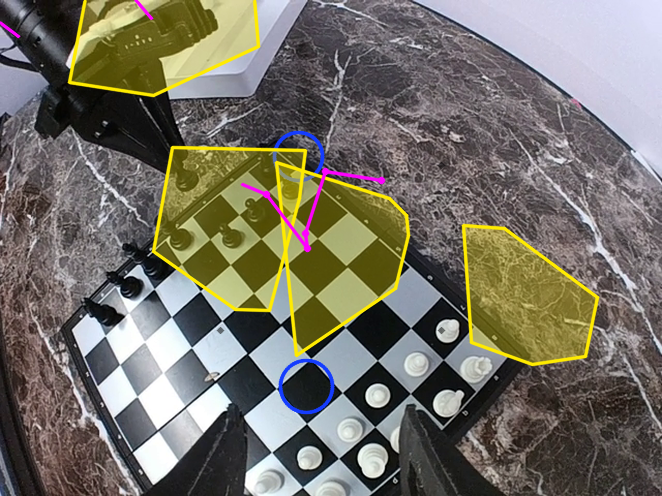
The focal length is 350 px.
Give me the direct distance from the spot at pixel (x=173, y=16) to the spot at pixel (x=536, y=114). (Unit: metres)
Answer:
In the real scene, the spot at pixel (x=173, y=16) and the spot at pixel (x=536, y=114) are separated by 0.352 metres, point to point.
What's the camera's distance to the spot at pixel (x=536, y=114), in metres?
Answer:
Relative to the camera, the spot at pixel (x=536, y=114) sits at a depth of 0.314 metres.
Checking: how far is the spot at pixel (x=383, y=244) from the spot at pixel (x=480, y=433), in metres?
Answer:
The real-world distance between the spot at pixel (x=383, y=244) and the spot at pixel (x=480, y=433) is approximately 0.156 metres.
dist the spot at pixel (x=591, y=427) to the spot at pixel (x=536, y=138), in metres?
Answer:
The estimated distance from the spot at pixel (x=536, y=138) to the spot at pixel (x=591, y=427) is 0.270 metres.
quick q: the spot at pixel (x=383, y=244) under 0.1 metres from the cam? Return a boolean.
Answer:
false
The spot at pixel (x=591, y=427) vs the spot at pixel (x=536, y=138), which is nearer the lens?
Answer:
Between the spot at pixel (x=591, y=427) and the spot at pixel (x=536, y=138), the one that comes first in depth is the spot at pixel (x=591, y=427).
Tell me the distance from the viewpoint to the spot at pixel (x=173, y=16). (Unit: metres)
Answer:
By my estimate, the spot at pixel (x=173, y=16) is 0.132 metres from the camera.
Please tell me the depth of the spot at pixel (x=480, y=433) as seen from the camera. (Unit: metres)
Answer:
By my estimate, the spot at pixel (x=480, y=433) is 0.208 metres from the camera.
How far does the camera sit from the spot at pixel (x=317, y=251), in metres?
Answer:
The depth of the spot at pixel (x=317, y=251) is 0.265 metres.
